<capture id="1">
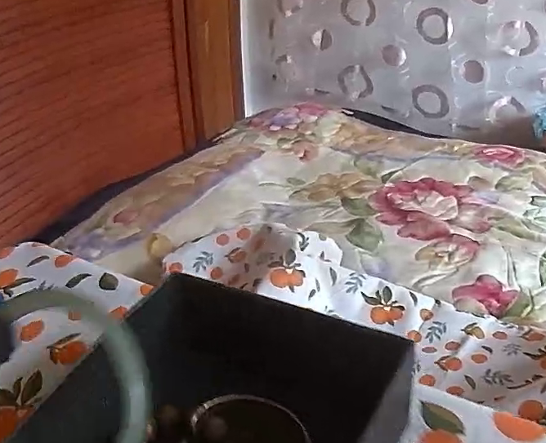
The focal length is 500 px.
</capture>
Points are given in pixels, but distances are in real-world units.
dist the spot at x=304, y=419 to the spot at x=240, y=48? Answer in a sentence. From the spot at x=304, y=419 to the spot at x=240, y=48 it is 2284 millimeters.
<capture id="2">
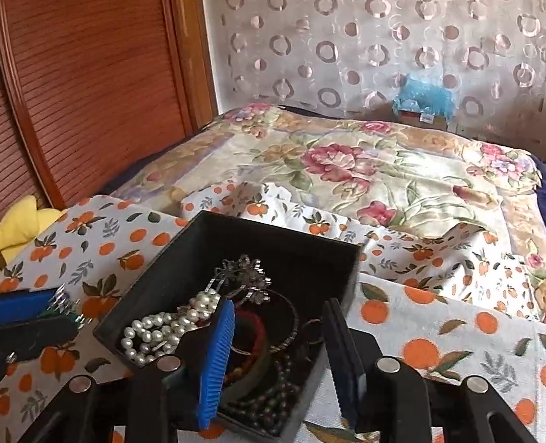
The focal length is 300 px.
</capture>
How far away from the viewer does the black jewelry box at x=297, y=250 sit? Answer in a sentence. The range from the camera to the black jewelry box at x=297, y=250 is 204 millimeters.
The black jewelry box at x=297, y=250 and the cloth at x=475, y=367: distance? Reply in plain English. Straight-line distance, the black jewelry box at x=297, y=250 to the cloth at x=475, y=367: 157 millimeters.
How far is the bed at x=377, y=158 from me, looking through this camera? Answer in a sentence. The distance between the lens and the bed at x=377, y=158 is 993 millimeters.
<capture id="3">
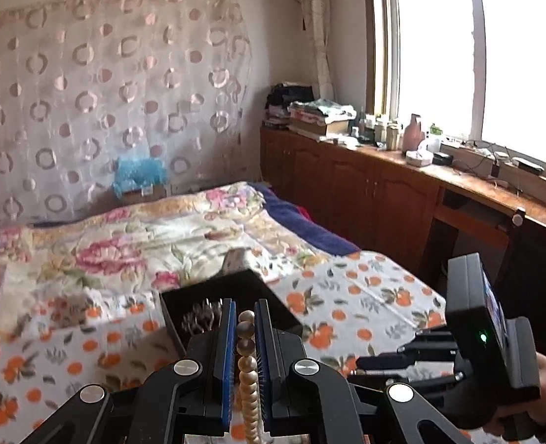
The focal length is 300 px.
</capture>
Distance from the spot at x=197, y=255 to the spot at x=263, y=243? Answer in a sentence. The direct distance between the spot at x=263, y=243 and the spot at x=197, y=255 works out to 253 millimeters.
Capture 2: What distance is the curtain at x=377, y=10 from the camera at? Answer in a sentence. The curtain at x=377, y=10 appears at a camera distance of 1397 millimeters.
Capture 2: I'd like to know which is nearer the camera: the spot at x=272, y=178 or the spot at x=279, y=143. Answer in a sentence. The nearer to the camera, of the spot at x=272, y=178 and the spot at x=279, y=143, is the spot at x=272, y=178.
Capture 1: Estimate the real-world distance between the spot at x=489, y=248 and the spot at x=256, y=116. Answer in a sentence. As the crow flies, the spot at x=489, y=248 to the spot at x=256, y=116 is 836 millimeters.
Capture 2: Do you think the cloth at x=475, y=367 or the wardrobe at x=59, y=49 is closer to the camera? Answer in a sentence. Of the cloth at x=475, y=367 and the wardrobe at x=59, y=49, the lower depth value goes to the cloth.
